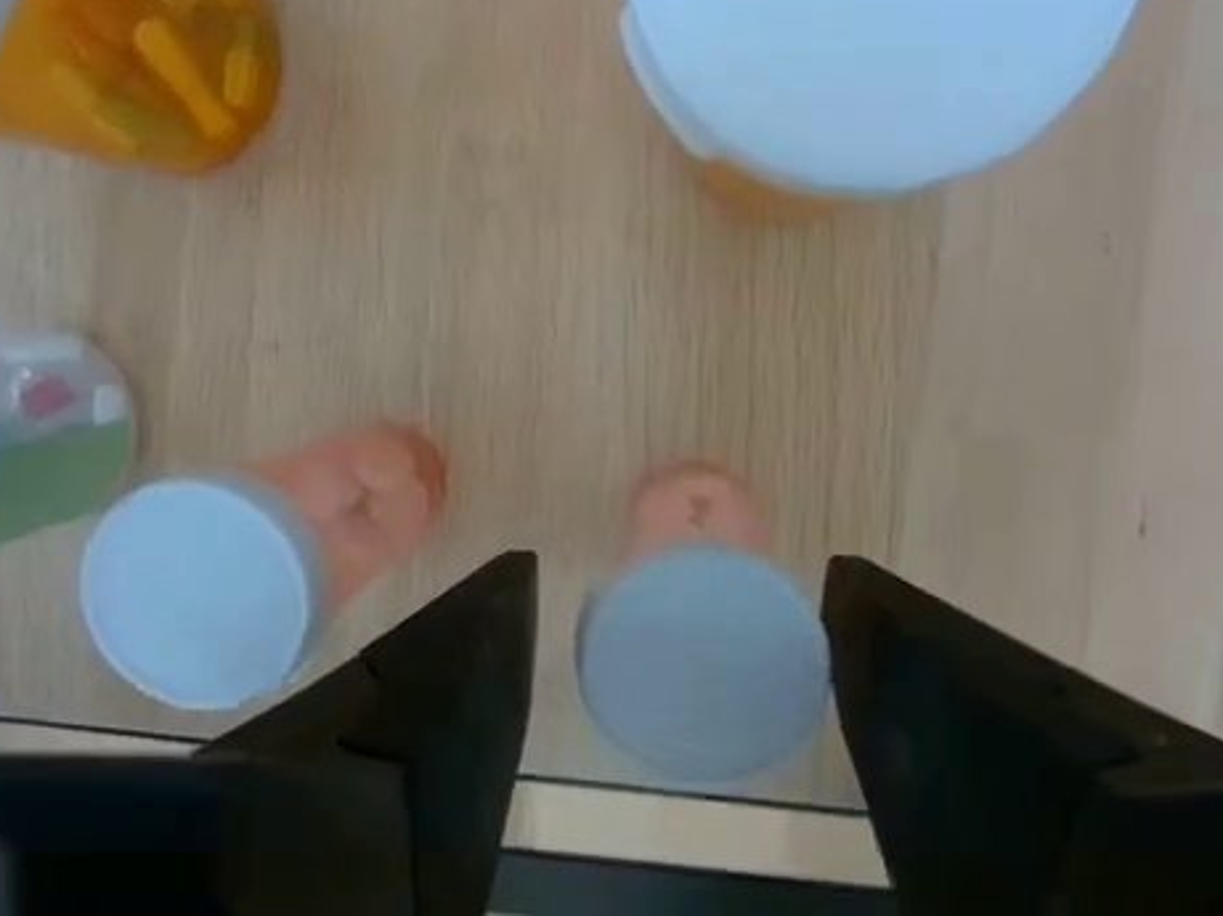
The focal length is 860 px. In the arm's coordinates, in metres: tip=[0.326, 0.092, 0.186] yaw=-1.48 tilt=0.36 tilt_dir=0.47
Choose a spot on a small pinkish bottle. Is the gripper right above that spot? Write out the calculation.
Small pinkish bottle: pixel (699, 657)
Spot straight below the gripper: (685, 597)
Error right in the image ~ 0.003 m
Error up in the image ~ 0.000 m
Image right, in the arm's axes = (cos(yaw), sin(yaw)) = (cos(-1.48), sin(-1.48)) = (0.091, -0.996)
Image up, in the arm's axes = (-sin(yaw), cos(yaw)) = (0.996, 0.091)
Move = error right * image right + error up * image up = 0.003 * (0.091, -0.996) + 0.000 * (0.996, 0.091) = (0.000, -0.003) m
New position = tip + move = (0.326, 0.092) + (0.000, -0.003) = (0.326, 0.089) m
Length of the move = sqrt(0.000**2 + (-0.003)**2) = 0.003 m
Lined up (within 0.02 m)? 0.003 < 0.02, so yes
